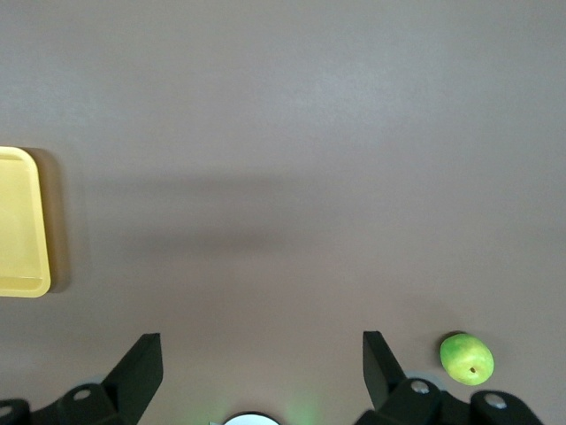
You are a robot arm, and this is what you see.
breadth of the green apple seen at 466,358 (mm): 77
